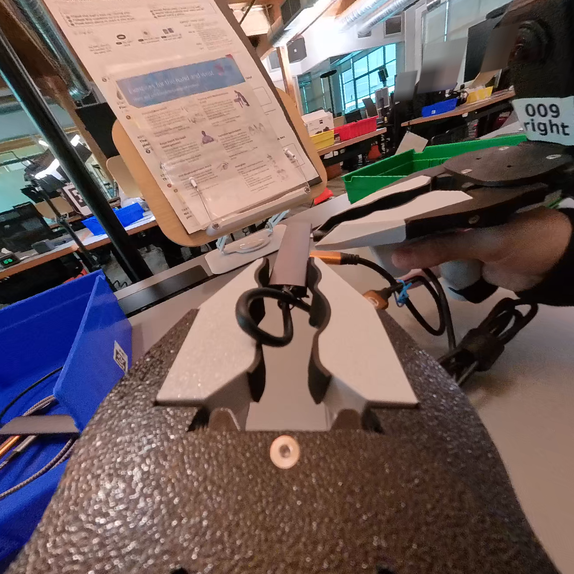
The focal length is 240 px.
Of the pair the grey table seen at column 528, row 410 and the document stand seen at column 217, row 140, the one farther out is the document stand.
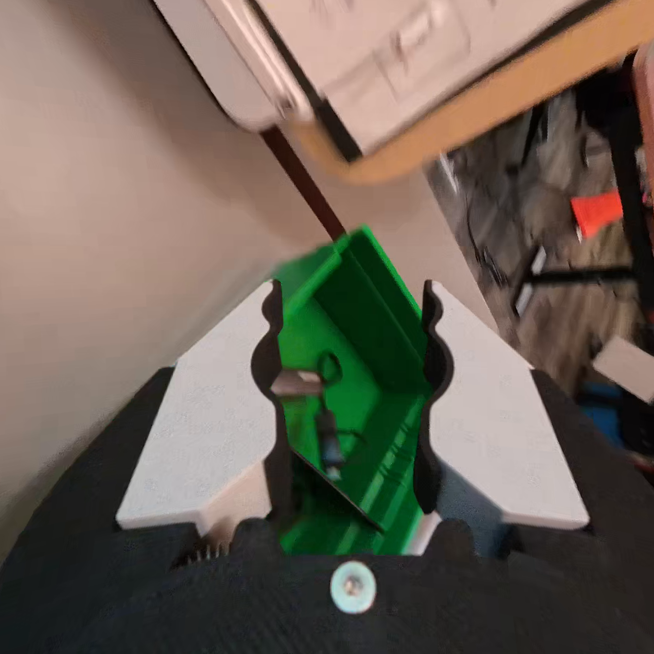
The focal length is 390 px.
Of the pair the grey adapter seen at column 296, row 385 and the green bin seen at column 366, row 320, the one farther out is the green bin.
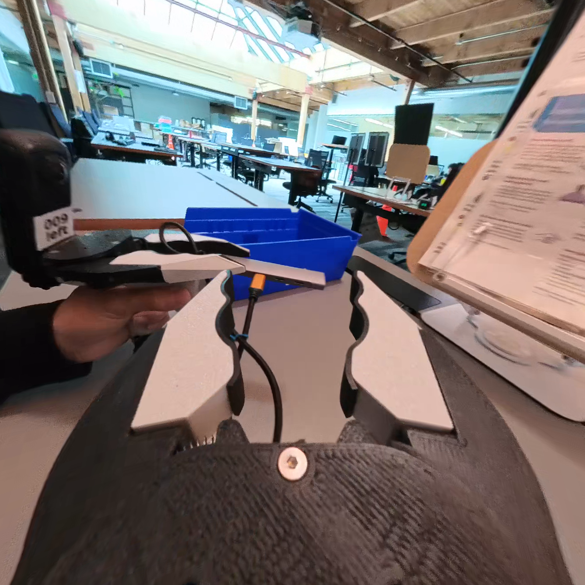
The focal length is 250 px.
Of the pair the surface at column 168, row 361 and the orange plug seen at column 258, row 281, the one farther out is the orange plug seen at column 258, row 281.
